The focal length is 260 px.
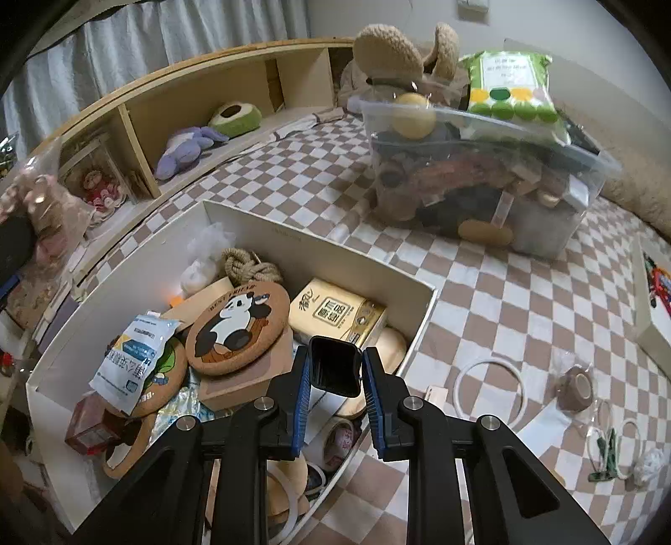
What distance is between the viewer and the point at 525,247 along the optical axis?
0.32 m

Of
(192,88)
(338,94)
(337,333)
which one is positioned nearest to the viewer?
(337,333)

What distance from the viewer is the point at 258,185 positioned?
18.76 inches

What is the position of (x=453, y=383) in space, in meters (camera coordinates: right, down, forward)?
(0.111, 0.091, 0.220)

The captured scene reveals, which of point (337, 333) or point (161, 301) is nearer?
point (337, 333)

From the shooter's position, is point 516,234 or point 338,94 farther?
point 338,94

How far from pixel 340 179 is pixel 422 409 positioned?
1.551 ft

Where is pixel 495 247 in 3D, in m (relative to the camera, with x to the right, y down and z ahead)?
(0.237, -0.061, 0.336)

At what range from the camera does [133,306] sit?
21.3 cm

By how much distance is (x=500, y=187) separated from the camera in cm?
26.7

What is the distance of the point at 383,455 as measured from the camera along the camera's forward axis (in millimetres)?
65

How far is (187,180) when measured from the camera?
495mm

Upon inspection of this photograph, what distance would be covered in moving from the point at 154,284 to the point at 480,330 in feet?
1.19

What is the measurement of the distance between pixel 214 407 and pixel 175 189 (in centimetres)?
53.3

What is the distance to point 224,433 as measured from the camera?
68mm

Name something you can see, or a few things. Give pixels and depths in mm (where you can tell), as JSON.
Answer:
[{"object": "blue-white sachet", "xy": [132, 356], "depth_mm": 158}, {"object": "bag", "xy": [42, 197]}, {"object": "white tray", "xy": [654, 302]}, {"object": "brown tape roll", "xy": [577, 388]}, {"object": "clear plastic bin", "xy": [482, 168]}, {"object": "white ring", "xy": [491, 388]}]

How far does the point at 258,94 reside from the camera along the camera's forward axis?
75.2 centimetres

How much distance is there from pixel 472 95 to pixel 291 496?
0.40 metres
